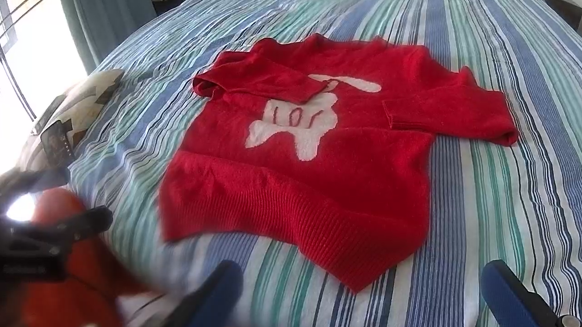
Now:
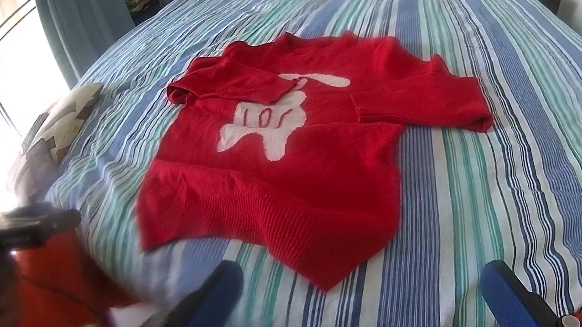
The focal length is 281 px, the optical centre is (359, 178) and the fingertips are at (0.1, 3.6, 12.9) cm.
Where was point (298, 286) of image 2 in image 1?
[328, 286]
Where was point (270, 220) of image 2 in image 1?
[302, 219]
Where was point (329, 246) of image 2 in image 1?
[362, 249]
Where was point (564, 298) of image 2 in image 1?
[578, 310]
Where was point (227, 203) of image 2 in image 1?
[257, 200]
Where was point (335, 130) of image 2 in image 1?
[367, 135]
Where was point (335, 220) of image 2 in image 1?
[368, 224]
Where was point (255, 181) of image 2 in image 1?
[289, 180]
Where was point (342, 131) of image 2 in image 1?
[375, 136]
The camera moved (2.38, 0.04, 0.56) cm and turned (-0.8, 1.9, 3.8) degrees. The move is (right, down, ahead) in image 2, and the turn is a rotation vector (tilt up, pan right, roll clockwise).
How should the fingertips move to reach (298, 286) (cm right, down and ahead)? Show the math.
Match in image 1: (328, 286)
Lens distortion: too large to triangulate
Estimated depth ≈ 22.7 cm
Right of the camera ≈ -5.3 cm
Down from the camera ≈ 9.4 cm
Offset = (right, down, depth) - fingertips = (-5.3, 9.4, 22.7) - (0.1, 3.6, 12.9) = (-5.4, 5.8, 9.8) cm
If I closed now, would that point be between the fingertips? no
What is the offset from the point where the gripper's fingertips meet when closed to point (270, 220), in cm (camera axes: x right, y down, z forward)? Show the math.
Match in image 1: (302, 219)
Lens distortion: too large to triangulate
Estimated depth ≈ 24.1 cm
Right of the camera ≈ -8.0 cm
Down from the camera ≈ 3.8 cm
Offset = (right, down, depth) - fingertips = (-8.0, 3.8, 24.1) - (0.1, 3.6, 12.9) = (-8.1, 0.2, 11.2) cm
If I closed now, would that point be between the fingertips? no
